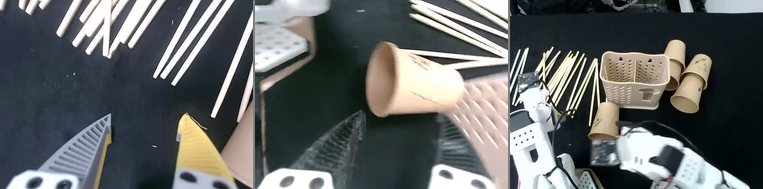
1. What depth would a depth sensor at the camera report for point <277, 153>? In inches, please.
7.0 in
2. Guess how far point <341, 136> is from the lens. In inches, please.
4.1 in
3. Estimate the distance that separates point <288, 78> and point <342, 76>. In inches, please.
2.1 in
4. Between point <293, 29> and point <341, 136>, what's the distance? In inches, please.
5.7 in
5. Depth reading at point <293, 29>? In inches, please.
7.6 in
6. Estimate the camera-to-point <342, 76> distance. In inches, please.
7.8 in
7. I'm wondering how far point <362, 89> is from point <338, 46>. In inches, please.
2.2 in
